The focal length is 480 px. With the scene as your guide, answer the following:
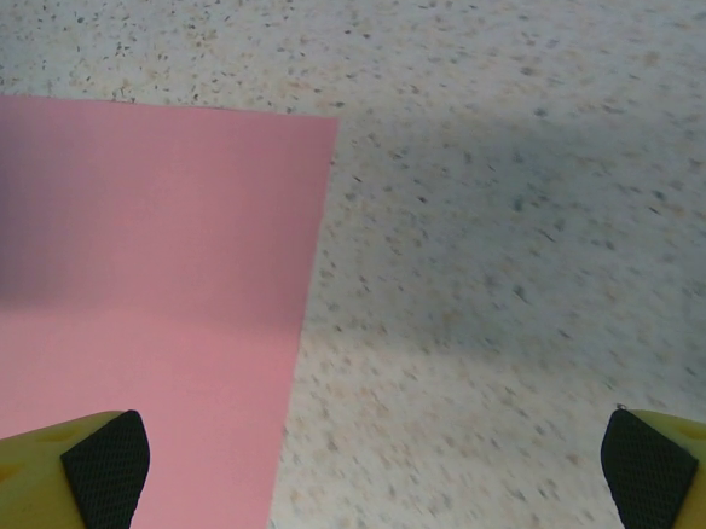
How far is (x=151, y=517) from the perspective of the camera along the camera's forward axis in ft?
0.60

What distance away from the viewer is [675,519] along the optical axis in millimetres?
72

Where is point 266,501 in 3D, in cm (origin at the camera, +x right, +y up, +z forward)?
(-3.2, -8.7, 17.4)

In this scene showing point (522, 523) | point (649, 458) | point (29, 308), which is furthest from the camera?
point (29, 308)

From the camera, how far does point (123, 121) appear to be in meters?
0.21

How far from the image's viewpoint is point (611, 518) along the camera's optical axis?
150mm

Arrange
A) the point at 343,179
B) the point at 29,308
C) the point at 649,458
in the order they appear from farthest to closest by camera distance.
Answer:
the point at 29,308 > the point at 343,179 > the point at 649,458

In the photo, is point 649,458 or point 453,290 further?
point 453,290

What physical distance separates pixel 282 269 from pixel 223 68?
9.4cm

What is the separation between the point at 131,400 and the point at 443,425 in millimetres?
123

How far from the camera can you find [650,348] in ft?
0.51

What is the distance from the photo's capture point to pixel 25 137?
221 millimetres

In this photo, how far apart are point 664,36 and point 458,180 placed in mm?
92

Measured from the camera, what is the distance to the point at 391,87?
0.19 meters

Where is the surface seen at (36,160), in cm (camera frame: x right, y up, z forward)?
(-14.5, 4.8, 21.8)

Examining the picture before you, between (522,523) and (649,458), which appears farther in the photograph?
(522,523)

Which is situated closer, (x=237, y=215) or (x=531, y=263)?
(x=531, y=263)

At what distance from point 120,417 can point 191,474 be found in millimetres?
108

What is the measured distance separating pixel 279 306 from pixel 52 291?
0.10 metres

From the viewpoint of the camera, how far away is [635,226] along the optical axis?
161mm

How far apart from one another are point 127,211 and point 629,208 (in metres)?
0.20

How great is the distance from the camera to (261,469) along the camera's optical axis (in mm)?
176

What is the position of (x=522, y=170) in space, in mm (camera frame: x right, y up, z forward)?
(63, 35, 172)
